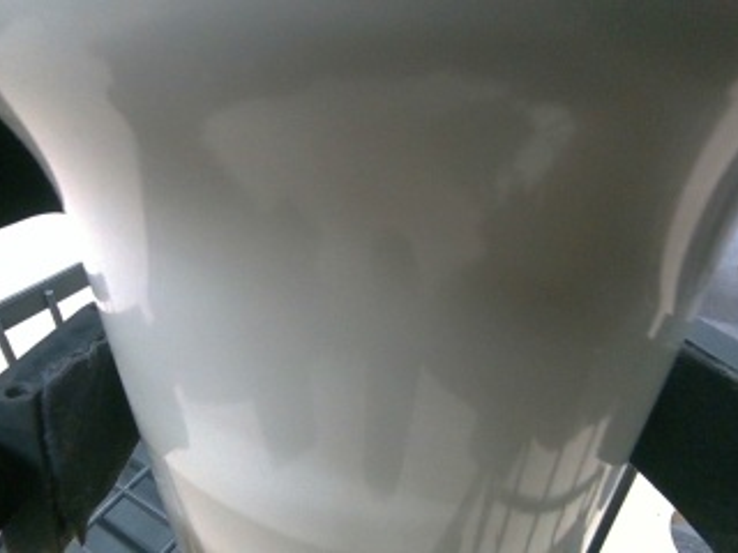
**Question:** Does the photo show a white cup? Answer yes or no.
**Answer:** Yes

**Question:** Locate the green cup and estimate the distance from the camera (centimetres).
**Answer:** I can't answer that: there isn't a green cup in the photo.

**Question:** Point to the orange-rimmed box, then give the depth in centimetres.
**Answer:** No orange-rimmed box in view, so I can't say.

